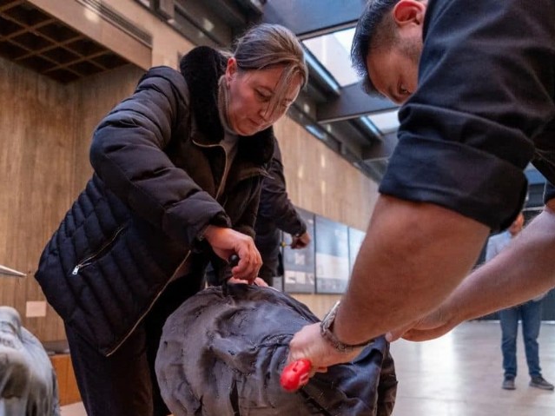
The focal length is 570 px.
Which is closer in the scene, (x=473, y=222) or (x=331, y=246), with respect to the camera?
(x=473, y=222)

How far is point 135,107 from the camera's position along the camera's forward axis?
139 centimetres

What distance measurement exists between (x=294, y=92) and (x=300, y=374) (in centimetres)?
94

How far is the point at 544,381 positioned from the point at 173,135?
3674 mm

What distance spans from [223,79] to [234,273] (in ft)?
1.99

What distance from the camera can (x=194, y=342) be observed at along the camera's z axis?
3.53 feet

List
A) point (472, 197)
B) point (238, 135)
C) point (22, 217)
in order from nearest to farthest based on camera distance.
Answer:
1. point (472, 197)
2. point (238, 135)
3. point (22, 217)

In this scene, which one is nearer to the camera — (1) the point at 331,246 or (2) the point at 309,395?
(2) the point at 309,395

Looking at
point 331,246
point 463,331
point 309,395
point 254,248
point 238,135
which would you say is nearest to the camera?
point 309,395

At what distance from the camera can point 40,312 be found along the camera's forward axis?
4553mm

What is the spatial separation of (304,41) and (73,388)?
482 cm

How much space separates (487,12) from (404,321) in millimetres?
353

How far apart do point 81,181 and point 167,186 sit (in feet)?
12.9

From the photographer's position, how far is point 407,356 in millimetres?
6047

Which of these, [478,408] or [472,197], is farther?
[478,408]

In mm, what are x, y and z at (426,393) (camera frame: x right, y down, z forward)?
(990, 1239, 3745)

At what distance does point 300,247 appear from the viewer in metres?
3.44

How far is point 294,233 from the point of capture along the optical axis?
3.23 m

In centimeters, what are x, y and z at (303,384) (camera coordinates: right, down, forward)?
(4, 28, 90)

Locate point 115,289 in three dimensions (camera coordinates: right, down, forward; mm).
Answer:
(-397, 201, 1412)

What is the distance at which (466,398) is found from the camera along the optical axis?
3.61 m

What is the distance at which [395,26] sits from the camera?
0.89 meters

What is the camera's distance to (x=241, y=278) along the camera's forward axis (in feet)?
4.22
